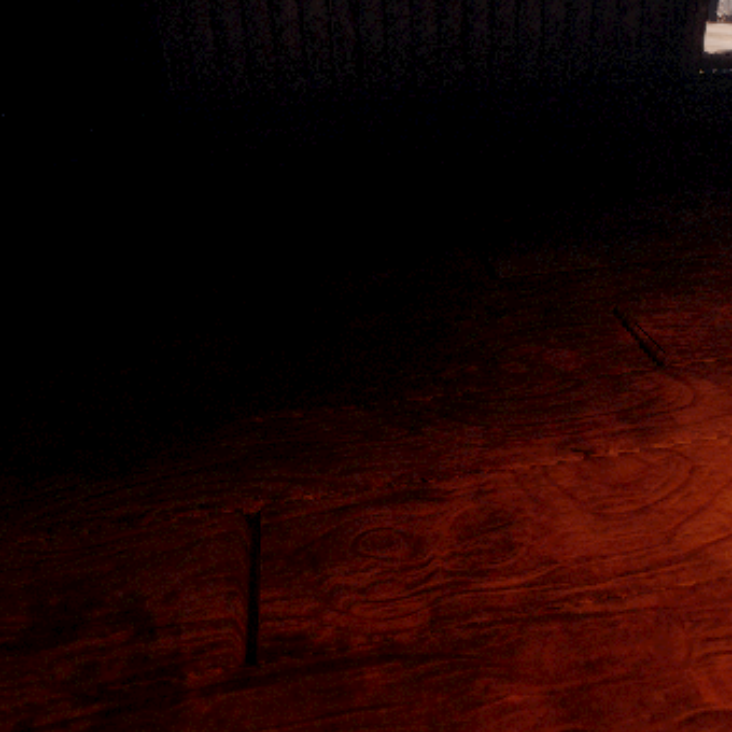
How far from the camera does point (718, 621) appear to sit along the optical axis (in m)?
0.77

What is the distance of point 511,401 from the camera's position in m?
1.18

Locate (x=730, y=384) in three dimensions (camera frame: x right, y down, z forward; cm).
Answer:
(65, 3, 117)

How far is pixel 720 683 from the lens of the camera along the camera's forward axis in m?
0.71

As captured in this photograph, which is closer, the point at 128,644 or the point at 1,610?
the point at 128,644

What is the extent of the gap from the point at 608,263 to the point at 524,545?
99 cm

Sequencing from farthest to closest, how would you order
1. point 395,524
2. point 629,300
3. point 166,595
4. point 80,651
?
1. point 629,300
2. point 395,524
3. point 166,595
4. point 80,651

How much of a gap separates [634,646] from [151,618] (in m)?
0.56

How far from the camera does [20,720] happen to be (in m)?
0.77

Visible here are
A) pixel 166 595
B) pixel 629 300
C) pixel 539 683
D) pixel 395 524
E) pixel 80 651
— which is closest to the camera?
pixel 539 683

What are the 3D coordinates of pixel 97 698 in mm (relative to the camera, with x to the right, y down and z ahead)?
(-277, 349, 782)

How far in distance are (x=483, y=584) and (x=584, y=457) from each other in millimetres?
294

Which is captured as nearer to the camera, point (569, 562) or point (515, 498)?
point (569, 562)

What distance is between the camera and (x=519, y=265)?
5.55 feet

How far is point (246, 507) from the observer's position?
3.34 feet

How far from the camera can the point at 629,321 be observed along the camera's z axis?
1.39m

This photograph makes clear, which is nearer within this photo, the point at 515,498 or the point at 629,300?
the point at 515,498

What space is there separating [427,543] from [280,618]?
0.68 ft

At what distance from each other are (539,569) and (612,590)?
90 mm

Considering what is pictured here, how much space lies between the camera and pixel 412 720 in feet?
2.35

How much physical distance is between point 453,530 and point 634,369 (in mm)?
530

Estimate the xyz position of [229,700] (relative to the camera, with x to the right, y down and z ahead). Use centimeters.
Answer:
(-14, 35, 76)

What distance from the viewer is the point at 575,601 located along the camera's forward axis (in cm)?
82
